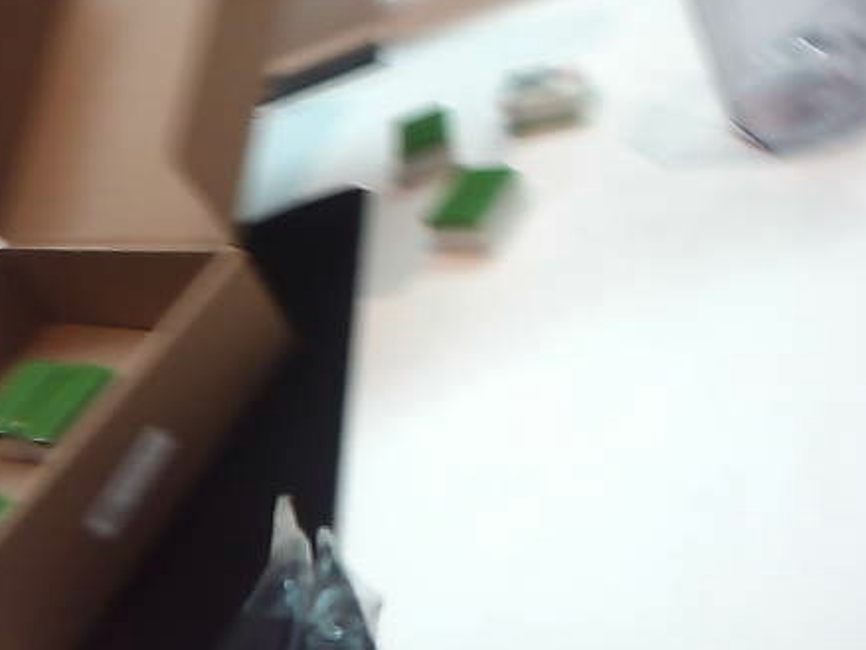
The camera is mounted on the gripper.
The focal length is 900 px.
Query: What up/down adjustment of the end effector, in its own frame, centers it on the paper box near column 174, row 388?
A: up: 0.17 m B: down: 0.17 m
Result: B: down: 0.17 m
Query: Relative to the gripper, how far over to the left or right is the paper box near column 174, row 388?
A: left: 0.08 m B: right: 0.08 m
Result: A: left: 0.08 m
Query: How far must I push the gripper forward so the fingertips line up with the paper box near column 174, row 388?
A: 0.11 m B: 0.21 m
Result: B: 0.21 m
